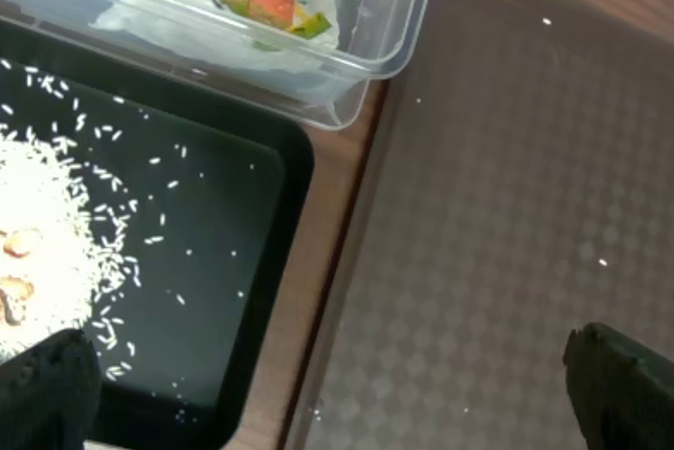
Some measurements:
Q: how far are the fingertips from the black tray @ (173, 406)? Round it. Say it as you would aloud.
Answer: Twenty-six centimetres
